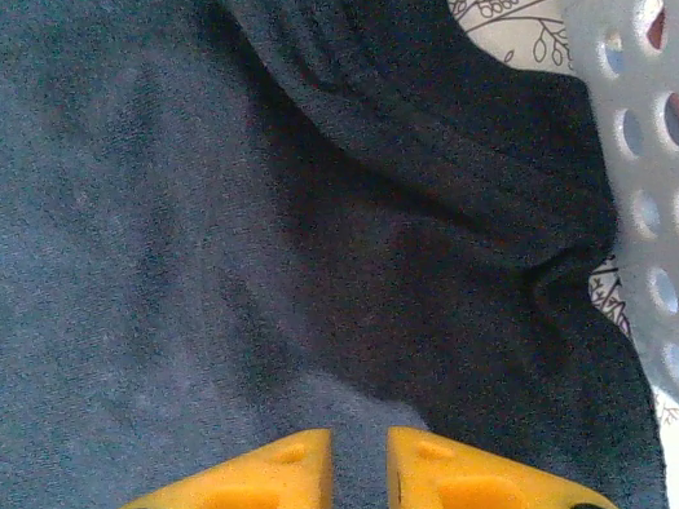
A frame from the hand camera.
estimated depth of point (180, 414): 12.1 centimeters
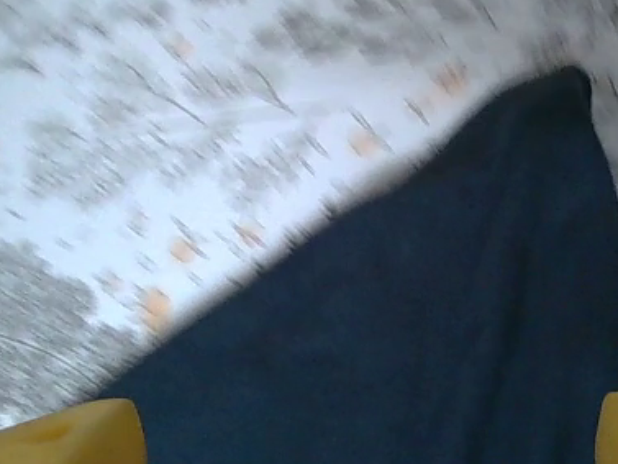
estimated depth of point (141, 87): 30.2 centimeters
